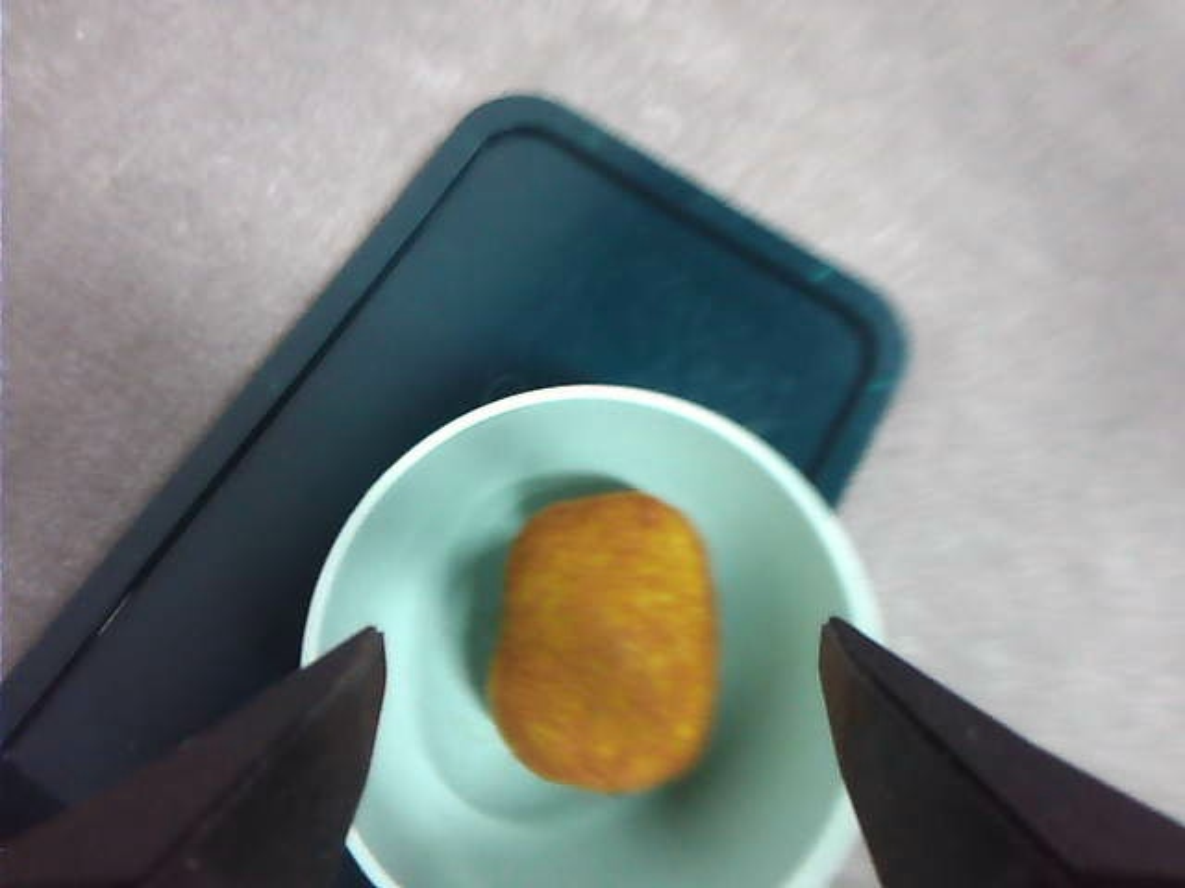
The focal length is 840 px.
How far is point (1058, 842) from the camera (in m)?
0.070
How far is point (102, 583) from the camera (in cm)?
22.2
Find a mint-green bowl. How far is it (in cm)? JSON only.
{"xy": [400, 611], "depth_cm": 21.1}
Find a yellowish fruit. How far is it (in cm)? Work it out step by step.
Pixel: (604, 639)
Edge pixels: (603, 493), (603, 792)
Apparent size = 792 − 493 = 299 px
Actual size ≈ 6.9 cm
Distance from the camera = focal length × actual size / apparent size = 840 × 6.9 / 299 = 19.4 cm
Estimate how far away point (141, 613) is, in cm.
22.3
